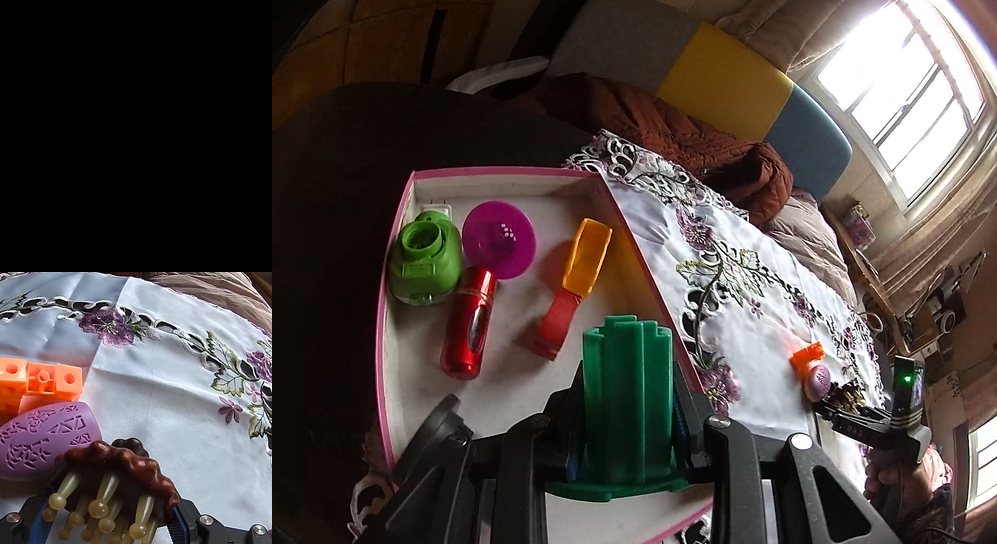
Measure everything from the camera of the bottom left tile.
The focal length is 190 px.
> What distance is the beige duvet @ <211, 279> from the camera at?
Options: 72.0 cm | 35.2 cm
35.2 cm
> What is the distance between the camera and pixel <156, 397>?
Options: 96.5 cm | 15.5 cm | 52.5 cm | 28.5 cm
15.5 cm
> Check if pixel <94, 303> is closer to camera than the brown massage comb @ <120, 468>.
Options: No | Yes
No
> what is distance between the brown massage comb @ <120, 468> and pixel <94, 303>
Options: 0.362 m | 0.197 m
0.197 m
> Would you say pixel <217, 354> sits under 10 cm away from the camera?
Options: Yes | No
No
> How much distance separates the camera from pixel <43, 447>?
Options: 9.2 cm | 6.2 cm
9.2 cm
